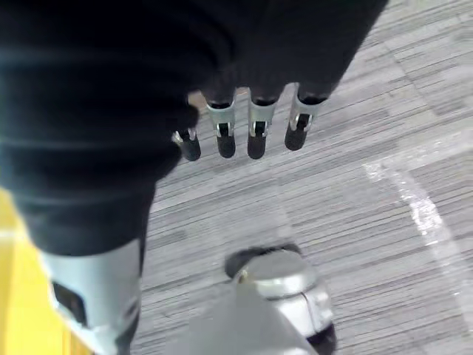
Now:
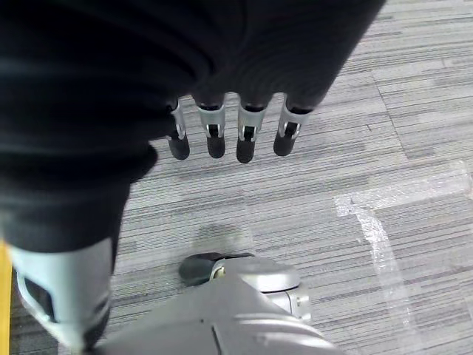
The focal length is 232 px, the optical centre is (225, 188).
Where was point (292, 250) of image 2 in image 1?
[328, 221]
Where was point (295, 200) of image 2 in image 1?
[325, 173]
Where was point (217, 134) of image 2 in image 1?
on the gripper
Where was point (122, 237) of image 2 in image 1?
[173, 226]
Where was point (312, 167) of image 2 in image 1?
[338, 141]
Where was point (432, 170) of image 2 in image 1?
[466, 123]
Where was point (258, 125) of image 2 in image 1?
moved
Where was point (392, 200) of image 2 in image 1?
[426, 158]
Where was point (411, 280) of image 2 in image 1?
[461, 235]
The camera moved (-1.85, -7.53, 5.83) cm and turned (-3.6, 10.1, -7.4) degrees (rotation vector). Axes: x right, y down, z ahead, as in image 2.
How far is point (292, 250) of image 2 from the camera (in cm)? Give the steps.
Same point in image 1: (328, 221)
Lens distortion: small
With the camera's turn undone = (328, 221) rotated by (3.6, -10.1, 7.4) degrees = (278, 214)
Shift in y = 214 - 250 = -36 px
Pixels from centre = 214 - 188 = 26 px
Depth = (focal length · move down - pixels from centre · move ahead) / shift = (232 · (-7.53) - 26 · 5.83) / (-36) = (-1746.96 - 151.58) / (-36) = -1898.54 / (-36) = 52.7 cm
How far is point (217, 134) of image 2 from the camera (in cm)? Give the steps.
Same point in image 1: it moves with the camera, so can't triangulate
Depth by eye ≈ 15.4 cm
